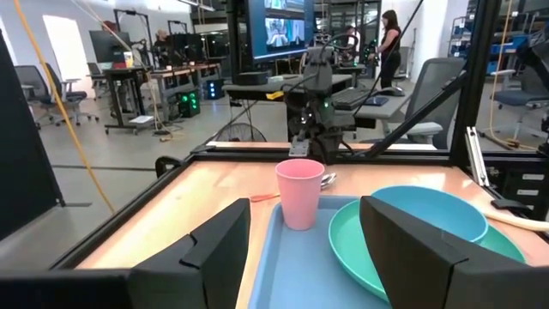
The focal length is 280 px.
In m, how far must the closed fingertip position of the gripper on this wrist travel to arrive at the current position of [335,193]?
0.52

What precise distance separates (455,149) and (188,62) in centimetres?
525.5

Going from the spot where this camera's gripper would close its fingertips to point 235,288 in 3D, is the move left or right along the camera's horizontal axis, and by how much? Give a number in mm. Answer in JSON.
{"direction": "left", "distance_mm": 23}

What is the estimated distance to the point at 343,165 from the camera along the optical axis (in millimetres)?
763

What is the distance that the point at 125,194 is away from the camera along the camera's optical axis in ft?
8.29

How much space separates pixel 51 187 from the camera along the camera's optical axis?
2268 millimetres

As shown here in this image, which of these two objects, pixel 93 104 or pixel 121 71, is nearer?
pixel 121 71

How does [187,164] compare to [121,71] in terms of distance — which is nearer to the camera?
[187,164]

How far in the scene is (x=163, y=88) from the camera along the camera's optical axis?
4759mm

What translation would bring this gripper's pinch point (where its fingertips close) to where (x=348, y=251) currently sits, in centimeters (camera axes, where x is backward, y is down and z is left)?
(-31.1, 12.3, -9.9)

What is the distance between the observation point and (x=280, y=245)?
17.91 inches

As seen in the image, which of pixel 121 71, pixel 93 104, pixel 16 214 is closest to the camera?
pixel 16 214

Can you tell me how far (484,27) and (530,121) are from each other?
425.2cm

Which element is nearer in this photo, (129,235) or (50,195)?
(129,235)

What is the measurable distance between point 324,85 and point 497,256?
0.55 m

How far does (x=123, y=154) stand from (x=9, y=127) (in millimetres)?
1577

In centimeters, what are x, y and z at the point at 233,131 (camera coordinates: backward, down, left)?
(-232.0, -21.4, 35.9)

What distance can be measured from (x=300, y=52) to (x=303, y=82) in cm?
109.8

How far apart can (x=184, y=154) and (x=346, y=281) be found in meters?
3.34

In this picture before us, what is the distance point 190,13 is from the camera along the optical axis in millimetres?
5061

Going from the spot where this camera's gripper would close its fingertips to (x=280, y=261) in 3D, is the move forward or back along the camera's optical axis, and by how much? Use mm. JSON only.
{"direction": "forward", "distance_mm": 312}

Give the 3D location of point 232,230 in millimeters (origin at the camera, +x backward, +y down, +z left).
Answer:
(-80, 21, 13)

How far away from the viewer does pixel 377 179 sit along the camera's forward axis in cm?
67.2

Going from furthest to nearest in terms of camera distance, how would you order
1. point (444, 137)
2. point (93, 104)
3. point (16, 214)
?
point (93, 104), point (16, 214), point (444, 137)

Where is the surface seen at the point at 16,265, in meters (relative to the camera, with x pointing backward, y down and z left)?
(-1.691, 0.664, 1.597)

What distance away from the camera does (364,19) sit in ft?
14.93

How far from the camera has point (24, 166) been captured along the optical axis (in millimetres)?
2043
